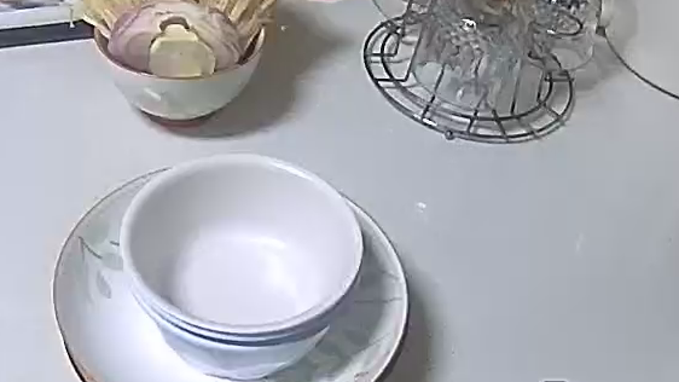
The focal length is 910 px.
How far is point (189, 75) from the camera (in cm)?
57.5
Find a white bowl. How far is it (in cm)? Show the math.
Location: (241, 249)
Opposite edges: (120, 250), (363, 250)
Size in pixels = 363 - 120 = 243 px
Actual size ≈ 12.2 cm
Depth = focal length × actual size / size in pixels = 910 × 12.2 / 243 = 45.7 cm
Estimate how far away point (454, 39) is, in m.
0.600
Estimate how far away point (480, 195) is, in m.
0.603
